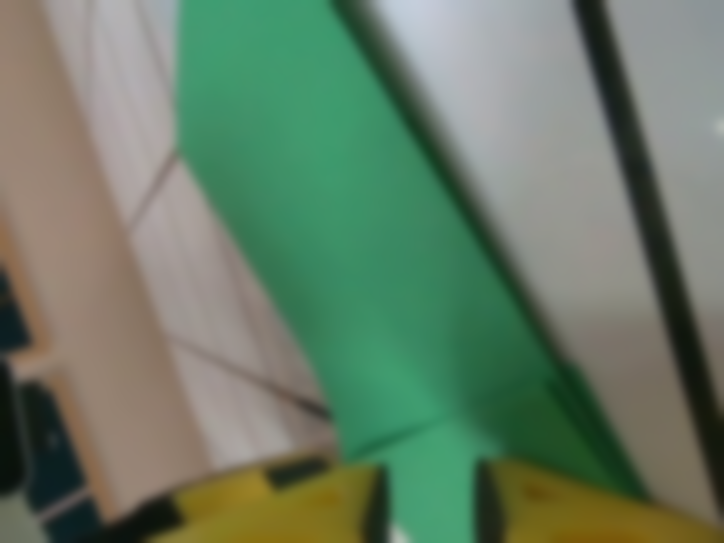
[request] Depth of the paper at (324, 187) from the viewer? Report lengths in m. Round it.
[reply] around 0.12 metres
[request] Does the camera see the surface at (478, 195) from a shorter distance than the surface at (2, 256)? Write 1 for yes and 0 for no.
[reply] 1
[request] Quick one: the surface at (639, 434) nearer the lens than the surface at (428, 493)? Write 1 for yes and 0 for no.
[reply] 1
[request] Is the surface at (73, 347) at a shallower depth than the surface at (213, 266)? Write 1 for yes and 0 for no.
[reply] 0
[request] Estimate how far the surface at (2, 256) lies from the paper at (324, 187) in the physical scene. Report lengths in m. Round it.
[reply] around 0.60 metres
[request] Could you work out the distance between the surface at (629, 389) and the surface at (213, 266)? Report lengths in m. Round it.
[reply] around 0.23 metres
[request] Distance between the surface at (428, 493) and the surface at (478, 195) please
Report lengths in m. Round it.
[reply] around 0.07 metres
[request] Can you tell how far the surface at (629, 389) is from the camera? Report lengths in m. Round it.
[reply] around 0.07 metres
